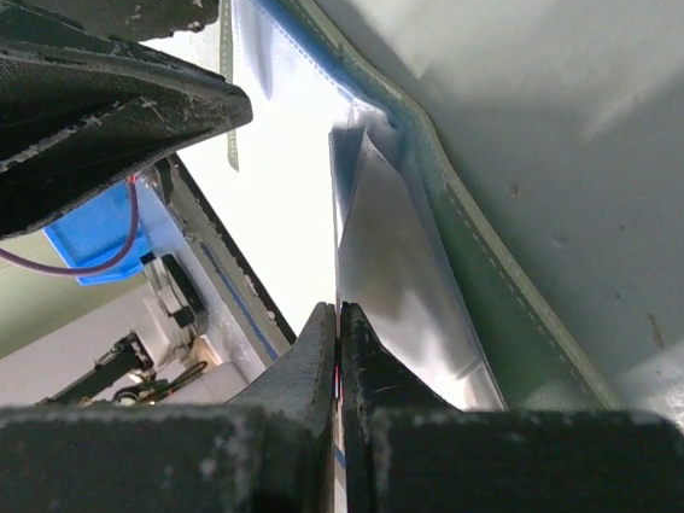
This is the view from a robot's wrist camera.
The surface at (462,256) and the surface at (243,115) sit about 7.9 cm from each other.
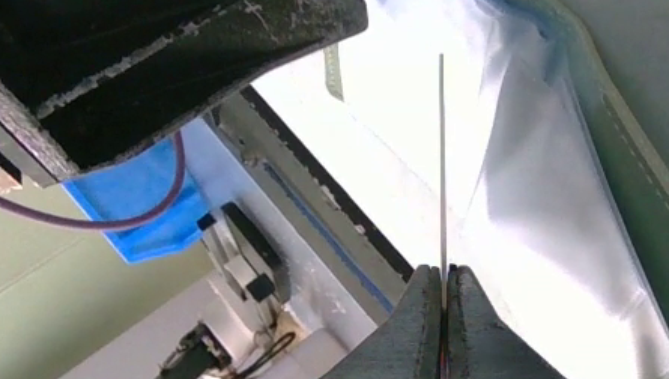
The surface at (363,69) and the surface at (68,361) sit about 213.0 cm from each other.
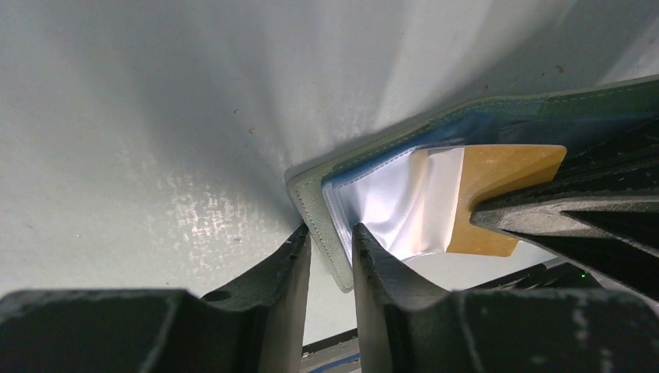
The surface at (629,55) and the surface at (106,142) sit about 20.2 cm from each other.
